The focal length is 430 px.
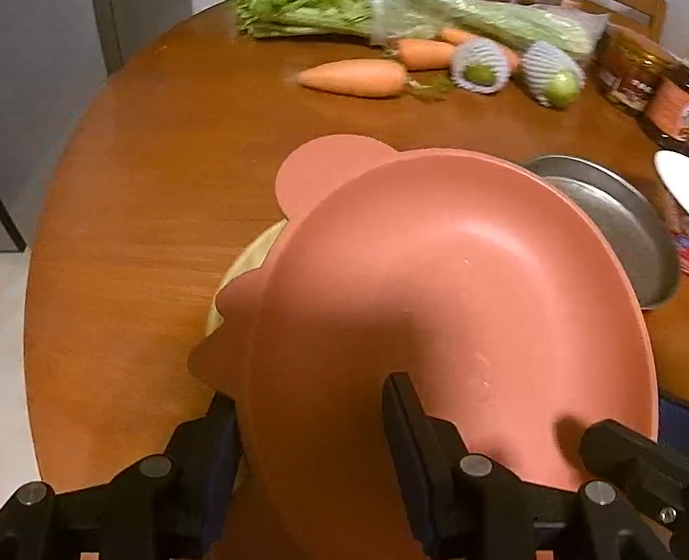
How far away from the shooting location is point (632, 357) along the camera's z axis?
0.126m

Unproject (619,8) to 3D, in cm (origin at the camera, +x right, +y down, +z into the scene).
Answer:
(92.6, -88.2, 97.0)

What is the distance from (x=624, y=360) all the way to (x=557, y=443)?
0.038m

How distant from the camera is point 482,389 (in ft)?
0.449

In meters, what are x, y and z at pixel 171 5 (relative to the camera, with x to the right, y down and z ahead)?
(-0.481, -0.786, 0.957)

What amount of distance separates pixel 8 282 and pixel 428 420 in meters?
1.382

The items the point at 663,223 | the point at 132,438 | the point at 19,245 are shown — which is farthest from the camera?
the point at 19,245

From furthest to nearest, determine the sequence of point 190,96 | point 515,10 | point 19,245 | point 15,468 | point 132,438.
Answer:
1. point 19,245
2. point 15,468
3. point 515,10
4. point 190,96
5. point 132,438

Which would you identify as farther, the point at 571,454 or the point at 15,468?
the point at 15,468

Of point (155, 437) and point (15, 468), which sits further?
point (15, 468)

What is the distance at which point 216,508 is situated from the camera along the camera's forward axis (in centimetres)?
7.3

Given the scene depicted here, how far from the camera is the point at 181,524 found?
6.3 cm

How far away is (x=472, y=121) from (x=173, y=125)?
0.802 ft

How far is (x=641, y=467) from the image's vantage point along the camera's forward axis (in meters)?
0.088

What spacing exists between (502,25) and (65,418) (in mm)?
485

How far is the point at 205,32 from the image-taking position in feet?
1.343

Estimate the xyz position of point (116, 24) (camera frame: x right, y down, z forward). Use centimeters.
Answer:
(-45.4, -51.9, 65.6)

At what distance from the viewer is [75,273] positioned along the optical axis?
20.2 centimetres

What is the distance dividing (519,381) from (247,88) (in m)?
0.313

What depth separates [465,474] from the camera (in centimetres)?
7.4

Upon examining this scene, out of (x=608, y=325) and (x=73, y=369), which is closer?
(x=608, y=325)

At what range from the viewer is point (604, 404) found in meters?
0.128

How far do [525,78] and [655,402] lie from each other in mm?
378
